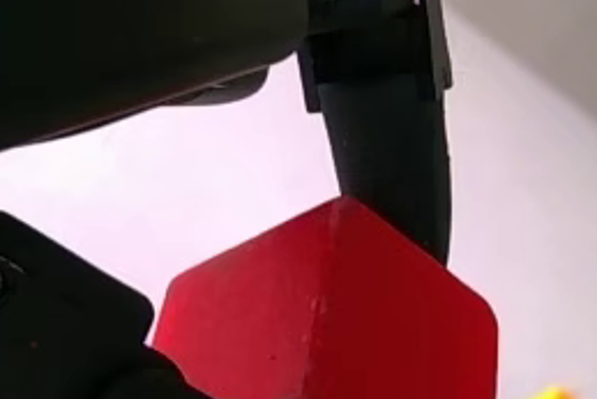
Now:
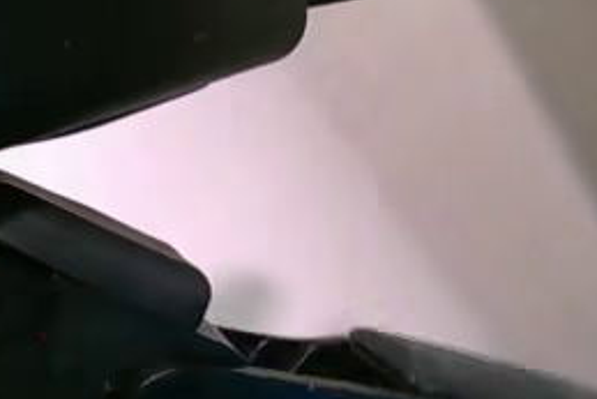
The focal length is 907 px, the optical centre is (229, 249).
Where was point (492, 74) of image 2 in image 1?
out of view
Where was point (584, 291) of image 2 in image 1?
out of view
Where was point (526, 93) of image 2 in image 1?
out of view
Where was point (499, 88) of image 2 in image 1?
out of view
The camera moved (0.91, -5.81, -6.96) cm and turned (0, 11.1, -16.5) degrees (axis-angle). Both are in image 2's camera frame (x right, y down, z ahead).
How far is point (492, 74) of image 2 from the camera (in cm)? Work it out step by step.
In image 1: out of view, so can't triangulate
Depth by eye ≈ 56.1 cm
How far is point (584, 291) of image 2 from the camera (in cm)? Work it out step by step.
In image 1: out of view, so can't triangulate
Depth by eye ≈ 64.2 cm
